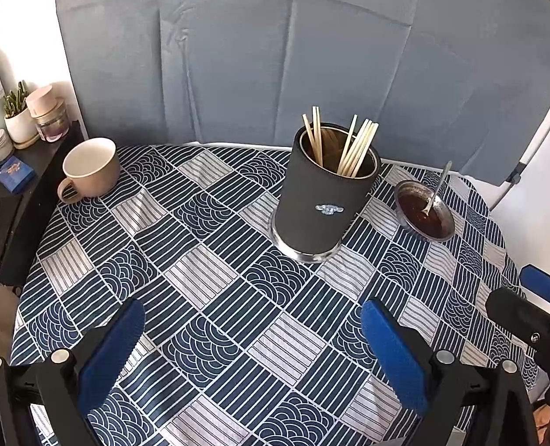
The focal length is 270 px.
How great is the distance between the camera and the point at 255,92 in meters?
0.434

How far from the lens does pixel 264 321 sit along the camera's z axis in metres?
0.334

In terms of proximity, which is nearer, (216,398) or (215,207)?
(216,398)

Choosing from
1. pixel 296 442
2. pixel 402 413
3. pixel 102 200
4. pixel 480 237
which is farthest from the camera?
pixel 480 237

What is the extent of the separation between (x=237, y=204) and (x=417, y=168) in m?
0.465

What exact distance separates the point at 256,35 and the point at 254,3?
0.055m

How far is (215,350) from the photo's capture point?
0.299 m

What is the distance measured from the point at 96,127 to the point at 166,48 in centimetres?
22.7

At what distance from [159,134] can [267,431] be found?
531mm

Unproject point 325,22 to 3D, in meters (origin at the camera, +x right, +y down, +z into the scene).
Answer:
(0.086, -0.310, 0.331)

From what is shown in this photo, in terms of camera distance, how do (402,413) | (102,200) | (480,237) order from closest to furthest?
(402,413)
(102,200)
(480,237)

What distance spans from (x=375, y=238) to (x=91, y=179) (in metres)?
0.483

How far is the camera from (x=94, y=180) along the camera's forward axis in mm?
353

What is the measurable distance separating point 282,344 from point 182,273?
16.5 cm

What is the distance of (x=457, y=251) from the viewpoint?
0.475 meters

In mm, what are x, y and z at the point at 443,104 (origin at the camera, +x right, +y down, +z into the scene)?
(367, -250, 456)

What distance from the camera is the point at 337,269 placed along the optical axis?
40.1 cm

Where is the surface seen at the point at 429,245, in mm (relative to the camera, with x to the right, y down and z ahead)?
(305, 44, 468)

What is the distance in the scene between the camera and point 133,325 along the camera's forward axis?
0.317ft

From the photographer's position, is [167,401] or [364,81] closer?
[167,401]

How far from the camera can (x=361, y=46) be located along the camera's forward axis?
36.4 cm

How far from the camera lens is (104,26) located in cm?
28.1

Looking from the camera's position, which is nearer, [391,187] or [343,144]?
[343,144]
